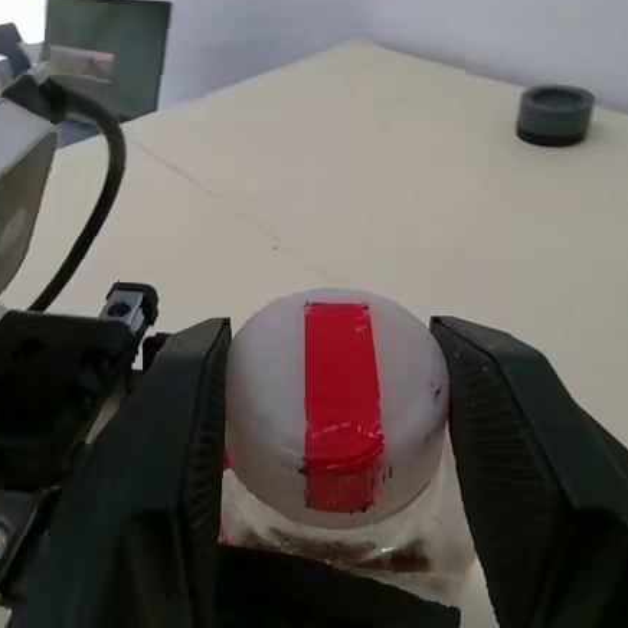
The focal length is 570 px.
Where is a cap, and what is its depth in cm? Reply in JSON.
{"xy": [336, 398], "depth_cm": 8.4}
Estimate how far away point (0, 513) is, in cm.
10.4
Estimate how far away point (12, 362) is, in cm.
12.5
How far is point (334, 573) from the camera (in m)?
0.09
